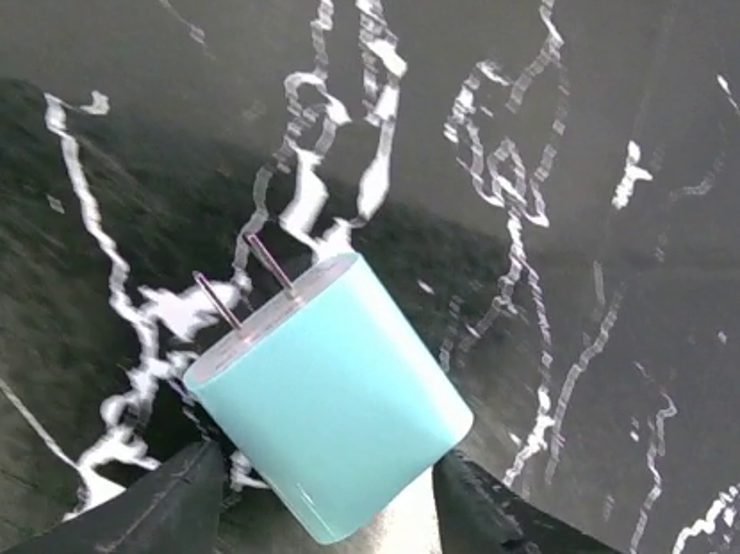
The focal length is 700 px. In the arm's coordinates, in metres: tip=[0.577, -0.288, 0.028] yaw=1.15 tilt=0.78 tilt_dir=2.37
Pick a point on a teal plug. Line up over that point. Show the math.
Teal plug: at (323, 383)
Where the gripper would land: (323, 467)
Offset right in the image ≈ -0.005 m
Offset up in the image ≈ 0.020 m
Image right, in the arm's axes = (cos(yaw), sin(yaw)) = (cos(1.15), sin(1.15)) = (0.408, 0.913)
Image up, in the arm's axes = (-sin(yaw), cos(yaw)) = (-0.913, 0.408)
Move = offset right · image right + offset up · image up = -0.005 · (0.408, 0.913) + 0.020 · (-0.913, 0.408) = (-0.020, 0.004) m
Target = tip + move = (0.577, -0.288) + (-0.020, 0.004) = (0.557, -0.284) m
Distance to move = √((-0.020)² + 0.004²) = 0.02040 m
Lined up to begin with (within 0.02 m)? 0.02040 ≥ 0.02, so no
